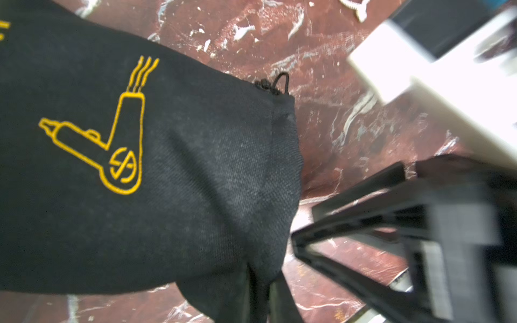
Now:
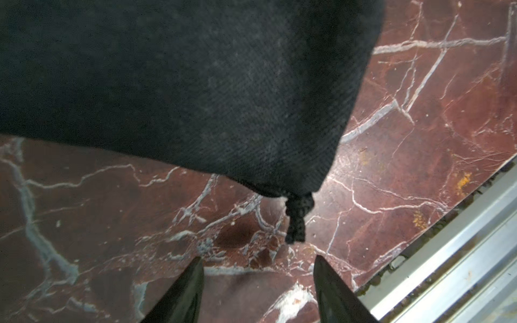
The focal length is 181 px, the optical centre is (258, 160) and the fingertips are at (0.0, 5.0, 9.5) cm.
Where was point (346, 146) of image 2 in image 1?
[289, 264]
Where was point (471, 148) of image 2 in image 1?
[376, 263]
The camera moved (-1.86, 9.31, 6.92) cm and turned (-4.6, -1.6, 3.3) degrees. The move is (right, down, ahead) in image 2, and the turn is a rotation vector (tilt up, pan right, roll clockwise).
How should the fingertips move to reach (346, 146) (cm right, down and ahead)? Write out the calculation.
In image 1: (289, 264)
Lens distortion: small, but non-square pixels can throw off triangulation
Estimated depth ≈ 12.7 cm
Right of the camera = (x − centre x) × depth / focal length = (346 − 258) × 12.7 / 181 = 6.2 cm
Down from the camera = (y − centre y) × depth / focal length = (146 − 160) × 12.7 / 181 = -1.0 cm
From the fingertips = (right, down, depth) − fingertips = (6.2, -1.0, 12.7) − (0.0, 5.0, 9.5) = (6.2, -6.0, 3.2) cm
If I closed now, would that point be between the fingertips? no
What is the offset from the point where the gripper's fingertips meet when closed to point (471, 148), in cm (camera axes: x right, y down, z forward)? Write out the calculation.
In image 1: (376, 263)
Lens distortion: small, but non-square pixels can throw off triangulation
Estimated depth ≈ 13.8 cm
Right of the camera = (x − centre x) × depth / focal length = (471 − 258) × 13.8 / 181 = 16.2 cm
Down from the camera = (y − centre y) × depth / focal length = (148 − 160) × 13.8 / 181 = -0.9 cm
From the fingertips = (right, down, depth) − fingertips = (16.2, -0.9, 13.8) − (0.0, 5.0, 9.5) = (16.2, -5.9, 4.3) cm
If I closed now, would that point be between the fingertips? no
